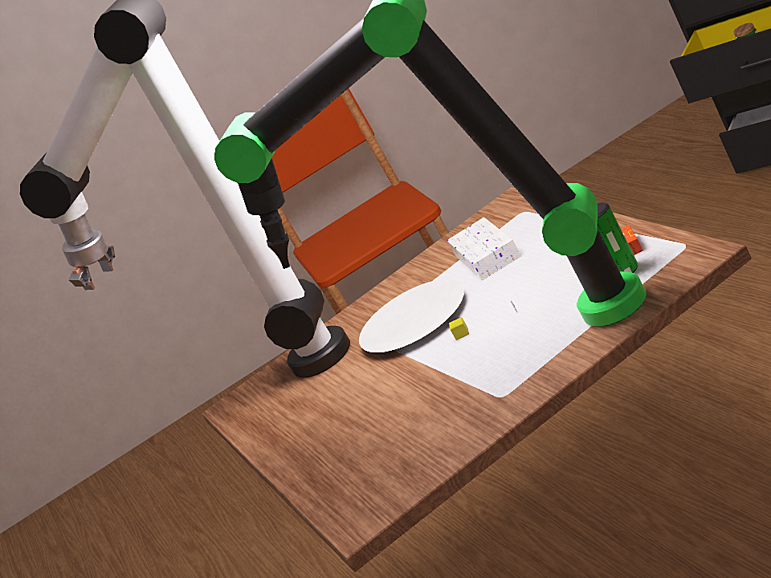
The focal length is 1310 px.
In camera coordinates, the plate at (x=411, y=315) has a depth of 2.61 metres.
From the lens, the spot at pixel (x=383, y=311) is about 2.67 metres away.
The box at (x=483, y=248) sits 2.61 metres from the camera.
